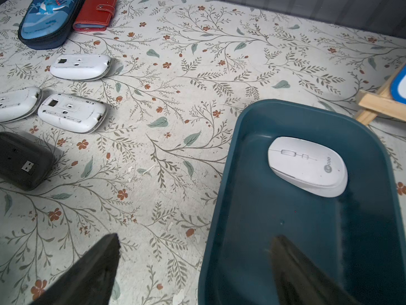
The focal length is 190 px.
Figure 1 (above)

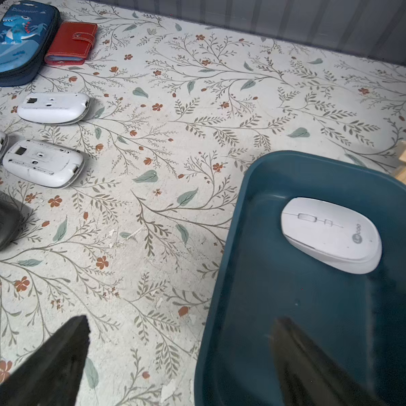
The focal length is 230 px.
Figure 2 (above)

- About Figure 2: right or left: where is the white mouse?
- Right
